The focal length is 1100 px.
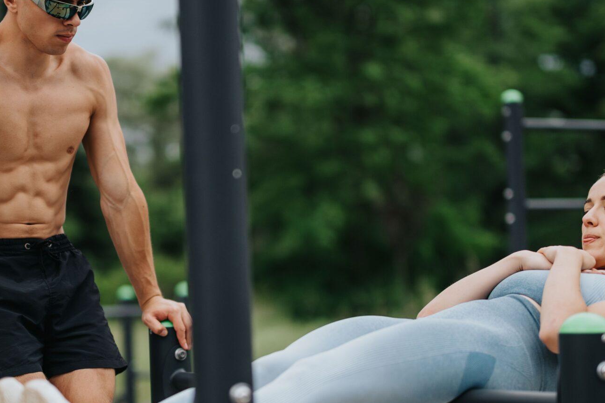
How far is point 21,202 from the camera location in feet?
8.24

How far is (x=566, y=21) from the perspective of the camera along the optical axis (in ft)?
98.0

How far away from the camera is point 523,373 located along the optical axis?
227 centimetres

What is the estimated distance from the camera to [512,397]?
1.74 metres

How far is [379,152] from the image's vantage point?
72.3 ft

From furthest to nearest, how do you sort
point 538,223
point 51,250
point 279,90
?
point 538,223 > point 279,90 > point 51,250

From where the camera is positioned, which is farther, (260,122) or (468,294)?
(260,122)

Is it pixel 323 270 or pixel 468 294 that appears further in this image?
pixel 323 270

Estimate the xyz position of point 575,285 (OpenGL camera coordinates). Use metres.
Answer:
(0.58, -0.18, -2.34)

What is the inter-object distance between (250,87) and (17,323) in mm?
19892

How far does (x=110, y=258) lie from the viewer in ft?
95.0

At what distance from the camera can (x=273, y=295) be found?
79.8 ft

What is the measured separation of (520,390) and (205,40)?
1.01 meters

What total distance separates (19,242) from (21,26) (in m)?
0.49

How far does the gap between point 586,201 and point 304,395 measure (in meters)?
1.38

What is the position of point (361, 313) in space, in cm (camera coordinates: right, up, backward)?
(129, -246, -2401)

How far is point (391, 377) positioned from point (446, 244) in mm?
22851

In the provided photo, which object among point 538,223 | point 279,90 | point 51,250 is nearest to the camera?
point 51,250

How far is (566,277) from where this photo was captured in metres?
2.38

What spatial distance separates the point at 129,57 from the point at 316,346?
138ft

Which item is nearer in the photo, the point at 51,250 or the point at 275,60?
the point at 51,250

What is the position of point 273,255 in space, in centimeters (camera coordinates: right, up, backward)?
(-62, -115, -2334)

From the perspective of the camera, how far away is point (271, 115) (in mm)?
22270
